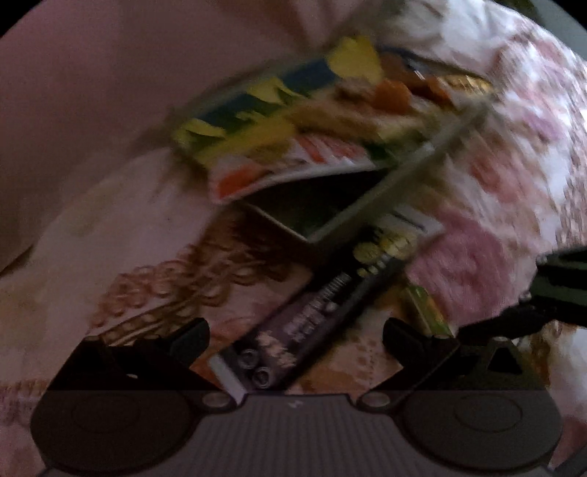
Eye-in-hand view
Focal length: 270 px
The range from the camera to pixel (301,374) is 13.6 cm.
Seen from the camera, of pixel (467,171) and pixel (314,408) the further one is pixel (467,171).
From the viewpoint of this photo, pixel (133,142) is 29.5 cm away.
Of pixel (73,252) and pixel (489,353), the more distant from the viewpoint is pixel (73,252).
In this image, the depth of pixel (157,248) is roughly 17.3 cm.
distance from pixel (489,353) to pixel (73,252) is roughly 31.0 cm
